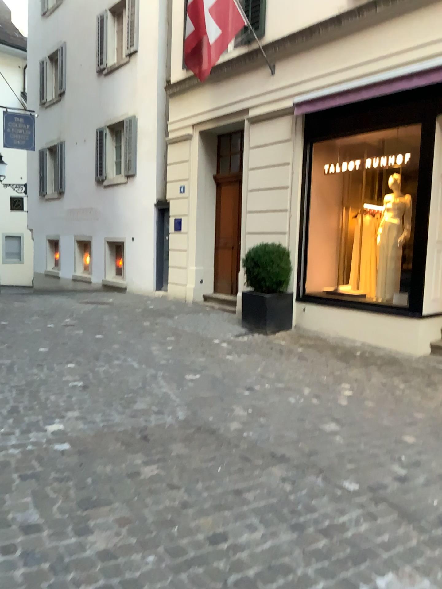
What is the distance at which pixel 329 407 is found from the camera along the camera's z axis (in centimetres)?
416

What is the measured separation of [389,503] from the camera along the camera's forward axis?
8.62 feet

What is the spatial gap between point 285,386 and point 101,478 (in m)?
2.38

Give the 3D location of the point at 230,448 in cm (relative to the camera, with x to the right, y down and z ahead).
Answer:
(6, 102, 312)

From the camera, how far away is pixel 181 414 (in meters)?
3.68

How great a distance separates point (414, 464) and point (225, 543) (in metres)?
1.61

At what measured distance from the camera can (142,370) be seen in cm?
473

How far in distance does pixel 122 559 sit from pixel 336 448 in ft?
5.92

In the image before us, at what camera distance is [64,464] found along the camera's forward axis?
8.80 feet

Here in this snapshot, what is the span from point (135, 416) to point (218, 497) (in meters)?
1.20

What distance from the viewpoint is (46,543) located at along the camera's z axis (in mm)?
2012

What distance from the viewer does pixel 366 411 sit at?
4152 millimetres

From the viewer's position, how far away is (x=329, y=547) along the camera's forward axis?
2.17m

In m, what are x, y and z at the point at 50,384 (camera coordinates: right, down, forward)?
(-1.39, 0.79, 4.02)

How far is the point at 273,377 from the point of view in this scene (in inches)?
192

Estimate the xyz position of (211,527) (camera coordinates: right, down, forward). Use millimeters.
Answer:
(-38, 1090, 2238)
